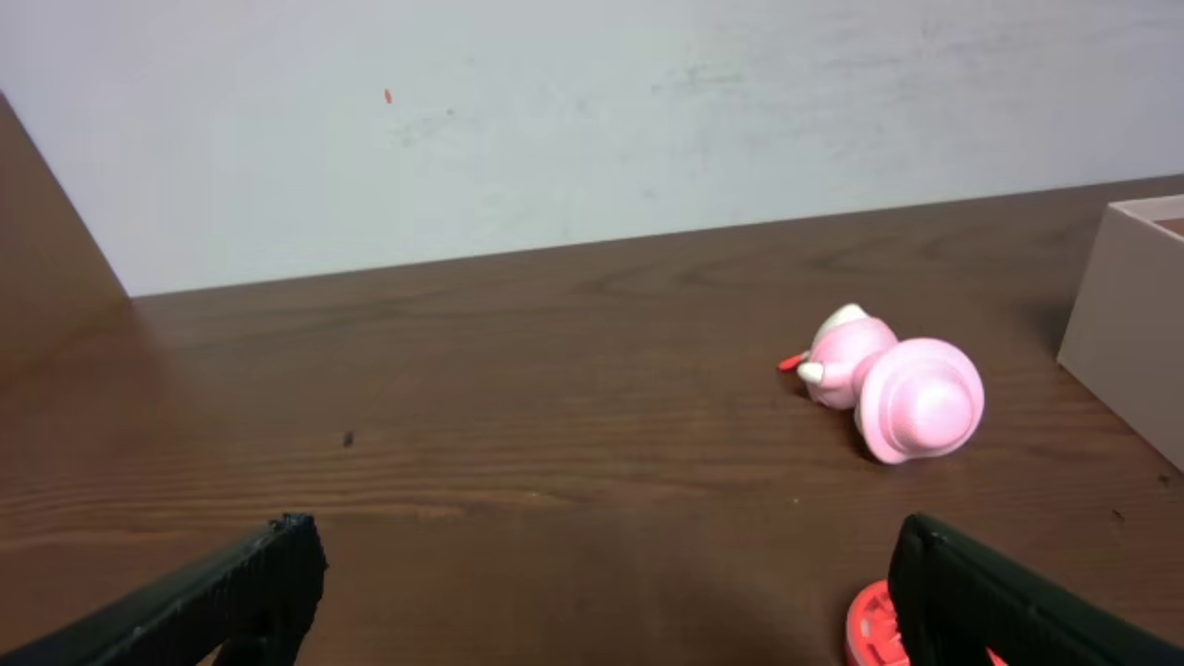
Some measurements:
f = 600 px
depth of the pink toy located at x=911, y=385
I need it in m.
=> 0.294 meters
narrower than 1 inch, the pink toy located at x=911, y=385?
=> no
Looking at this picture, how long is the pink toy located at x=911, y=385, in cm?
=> 9.6 centimeters
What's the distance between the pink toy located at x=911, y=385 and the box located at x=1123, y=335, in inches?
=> 5.4 inches
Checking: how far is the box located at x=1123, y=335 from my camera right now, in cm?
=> 32.3 centimeters
